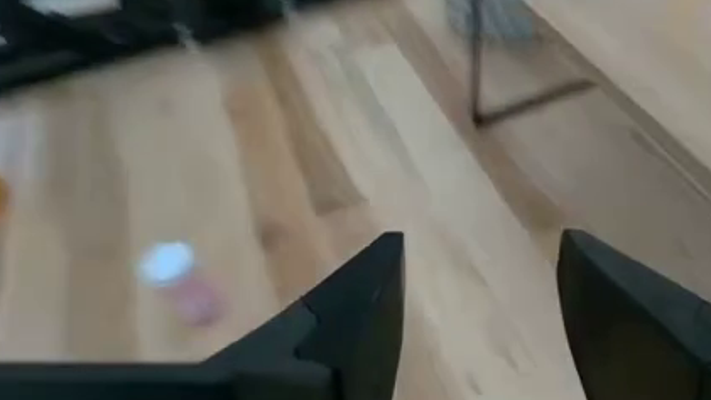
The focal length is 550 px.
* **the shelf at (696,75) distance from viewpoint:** 241 mm
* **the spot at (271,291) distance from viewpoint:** 385 mm
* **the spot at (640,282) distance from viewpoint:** 76 mm
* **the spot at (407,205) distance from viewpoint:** 411 mm
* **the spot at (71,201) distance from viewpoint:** 474 mm
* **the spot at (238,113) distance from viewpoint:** 512 mm
